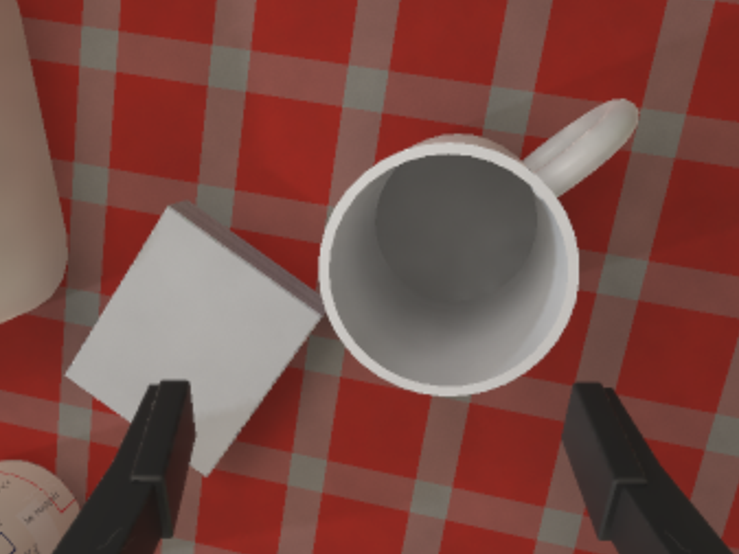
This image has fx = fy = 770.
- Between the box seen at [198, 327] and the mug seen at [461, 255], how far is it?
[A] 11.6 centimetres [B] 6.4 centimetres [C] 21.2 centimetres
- [A] 11.6 centimetres
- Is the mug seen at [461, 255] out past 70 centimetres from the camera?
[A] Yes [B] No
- [B] No
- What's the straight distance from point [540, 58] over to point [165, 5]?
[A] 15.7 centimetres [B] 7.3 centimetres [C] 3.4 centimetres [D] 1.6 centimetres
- [A] 15.7 centimetres
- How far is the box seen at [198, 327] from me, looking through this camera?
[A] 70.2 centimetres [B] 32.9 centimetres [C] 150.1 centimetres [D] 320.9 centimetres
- [B] 32.9 centimetres
